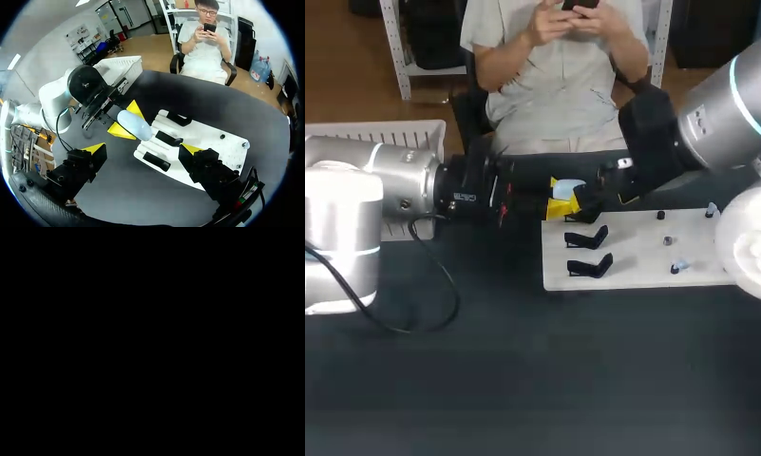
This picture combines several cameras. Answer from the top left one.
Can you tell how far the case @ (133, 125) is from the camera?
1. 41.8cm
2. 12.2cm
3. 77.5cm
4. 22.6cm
2
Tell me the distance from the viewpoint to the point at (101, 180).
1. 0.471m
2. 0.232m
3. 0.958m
2
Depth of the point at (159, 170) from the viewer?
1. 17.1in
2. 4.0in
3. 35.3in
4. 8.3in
4
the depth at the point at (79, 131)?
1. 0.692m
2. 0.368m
2
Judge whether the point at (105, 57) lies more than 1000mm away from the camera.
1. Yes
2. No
1
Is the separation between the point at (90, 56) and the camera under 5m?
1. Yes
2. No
1
